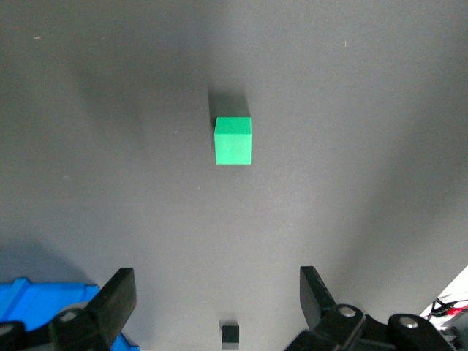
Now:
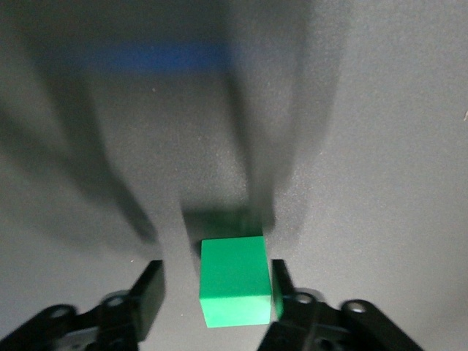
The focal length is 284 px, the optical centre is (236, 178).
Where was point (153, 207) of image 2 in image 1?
[194, 89]
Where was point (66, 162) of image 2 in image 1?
[158, 57]
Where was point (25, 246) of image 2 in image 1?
[122, 113]
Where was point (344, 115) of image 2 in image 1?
[287, 39]
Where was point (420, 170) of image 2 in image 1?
[330, 75]
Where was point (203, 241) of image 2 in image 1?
[217, 117]
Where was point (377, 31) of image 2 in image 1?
out of view
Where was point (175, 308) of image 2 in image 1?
[196, 180]
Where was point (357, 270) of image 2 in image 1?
[308, 154]
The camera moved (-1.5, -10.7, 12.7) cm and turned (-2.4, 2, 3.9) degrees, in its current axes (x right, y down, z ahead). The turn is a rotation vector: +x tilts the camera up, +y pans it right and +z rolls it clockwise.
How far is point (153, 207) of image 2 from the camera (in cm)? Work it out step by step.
Same point in image 1: (194, 89)
Lens distortion: small
With the camera's turn undone = (194, 89) rotated by (2.4, -2, -3.9) degrees = (177, 79)
Disparity in y = 79 - 207 = -128 px
Pixels from centre = 79 - 178 = -99 px
Depth = (focal length × move down - pixels from centre × move ahead) / disparity = (284 × (-10.7) - (-99) × 12.7) / (-128) = (-3038.8 - (-1257.3)) / (-128) = -1781.5 / (-128) = 13.9 cm
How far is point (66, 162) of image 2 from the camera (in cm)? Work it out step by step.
Same point in image 1: (158, 57)
Lens distortion: small
With the camera's turn undone = (158, 57) rotated by (2.4, -2, -3.9) degrees = (137, 47)
Disparity in y = 47 - 162 = -115 px
Pixels from centre = 47 - 178 = -131 px
Depth = (focal length × move down - pixels from centre × move ahead) / disparity = (284 × (-10.7) - (-131) × 12.7) / (-115) = (-3038.8 - (-1663.7)) / (-115) = -1375.1 / (-115) = 12.0 cm
